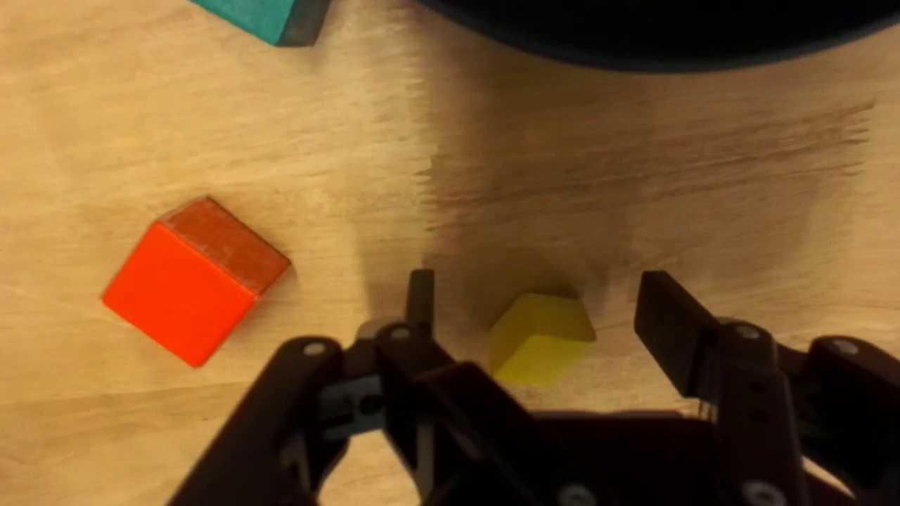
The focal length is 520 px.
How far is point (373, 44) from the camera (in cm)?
15.2
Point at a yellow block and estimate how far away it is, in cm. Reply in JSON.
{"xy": [541, 341], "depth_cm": 15.3}
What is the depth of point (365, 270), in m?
0.179
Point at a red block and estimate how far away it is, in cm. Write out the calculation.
Location: (190, 280)
Edges: (149, 336), (239, 220)
Apparent span = sqrt((239 - 149)^2 + (336 - 220)^2) = 147 px
Actual span: about 4.5 cm
Distance = focal length * actual span / apparent span = 520 * 4.5 / 147 = 15.9 cm
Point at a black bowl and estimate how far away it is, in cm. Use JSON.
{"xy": [653, 62], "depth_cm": 8.8}
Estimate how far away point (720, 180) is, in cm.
16.1
